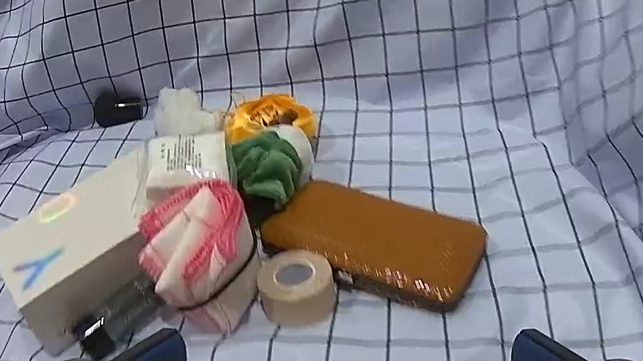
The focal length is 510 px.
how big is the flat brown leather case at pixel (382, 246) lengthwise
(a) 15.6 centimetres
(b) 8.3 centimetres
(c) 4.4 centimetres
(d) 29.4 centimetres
a
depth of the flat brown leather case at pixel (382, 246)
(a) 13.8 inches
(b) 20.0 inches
a
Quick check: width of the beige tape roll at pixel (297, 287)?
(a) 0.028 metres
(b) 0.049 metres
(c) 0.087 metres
b
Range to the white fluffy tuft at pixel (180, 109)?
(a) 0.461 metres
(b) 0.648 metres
a
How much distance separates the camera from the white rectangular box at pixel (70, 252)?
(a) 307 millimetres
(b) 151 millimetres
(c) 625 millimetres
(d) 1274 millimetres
a
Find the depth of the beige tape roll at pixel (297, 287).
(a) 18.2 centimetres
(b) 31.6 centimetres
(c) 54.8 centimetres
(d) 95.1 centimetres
b
